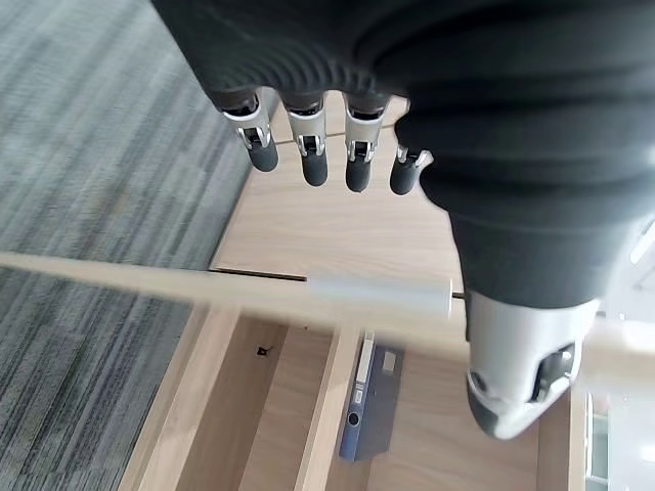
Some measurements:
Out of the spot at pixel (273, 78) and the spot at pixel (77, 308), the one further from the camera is the spot at pixel (77, 308).
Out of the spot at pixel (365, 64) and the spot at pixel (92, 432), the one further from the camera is the spot at pixel (92, 432).
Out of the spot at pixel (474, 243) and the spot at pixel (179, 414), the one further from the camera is the spot at pixel (179, 414).
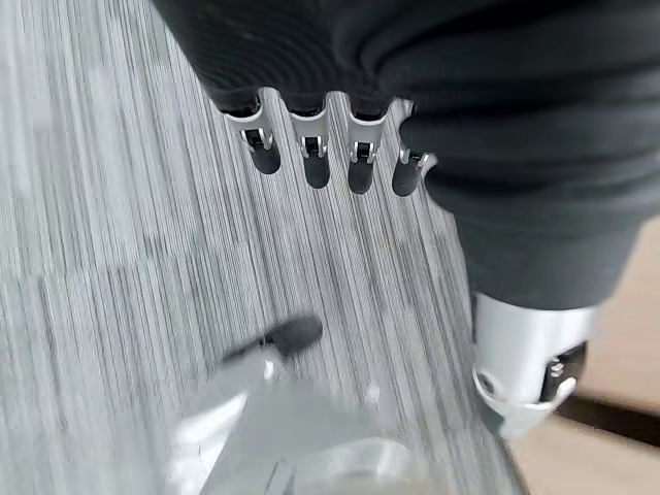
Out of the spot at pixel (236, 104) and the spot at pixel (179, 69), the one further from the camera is the spot at pixel (179, 69).
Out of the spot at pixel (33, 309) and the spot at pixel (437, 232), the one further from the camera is the spot at pixel (437, 232).
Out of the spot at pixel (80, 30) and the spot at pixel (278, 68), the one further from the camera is the spot at pixel (80, 30).
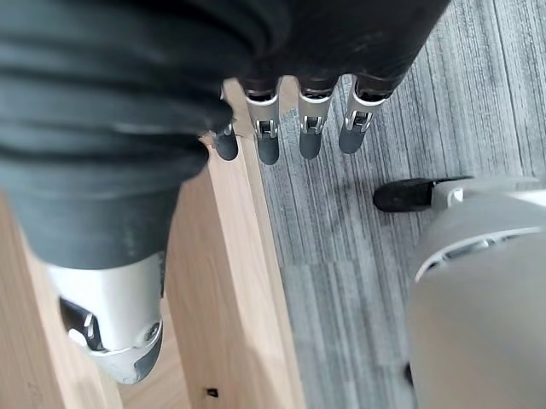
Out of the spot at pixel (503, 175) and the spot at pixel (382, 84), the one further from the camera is the spot at pixel (503, 175).
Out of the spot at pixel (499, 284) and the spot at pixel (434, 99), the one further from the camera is the spot at pixel (434, 99).
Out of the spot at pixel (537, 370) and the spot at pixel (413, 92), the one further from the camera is the spot at pixel (413, 92).
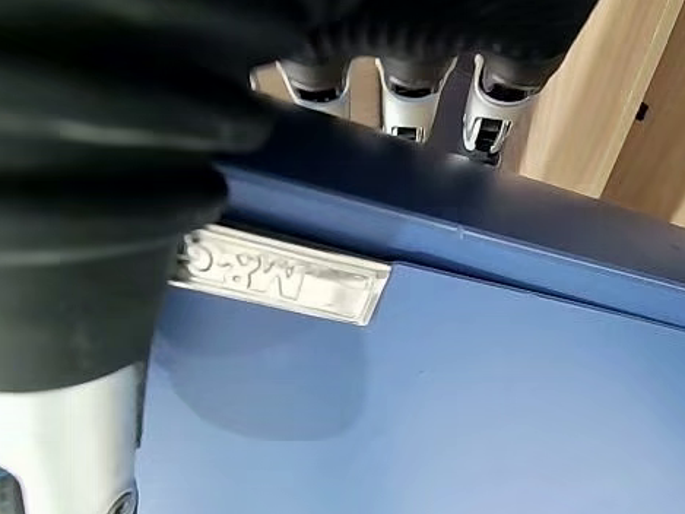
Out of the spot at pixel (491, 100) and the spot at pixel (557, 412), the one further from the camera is the spot at pixel (491, 100).
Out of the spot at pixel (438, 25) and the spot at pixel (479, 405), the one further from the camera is the spot at pixel (479, 405).
